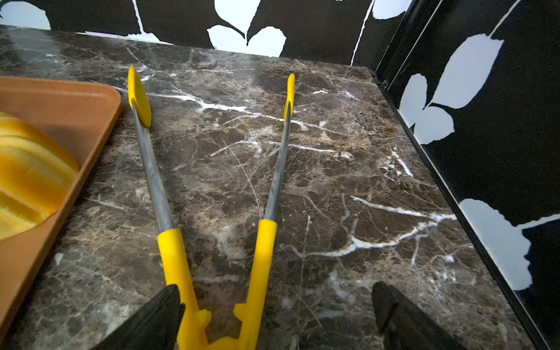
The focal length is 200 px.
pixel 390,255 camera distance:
17.8 centimetres
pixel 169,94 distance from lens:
25.6 centimetres
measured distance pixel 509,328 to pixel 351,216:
14.2 centimetres
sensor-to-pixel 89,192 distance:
17.0 centimetres
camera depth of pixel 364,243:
18.0 centimetres
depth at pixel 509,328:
15.6 centimetres
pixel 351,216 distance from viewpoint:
19.4 centimetres
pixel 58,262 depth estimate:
13.9 centimetres
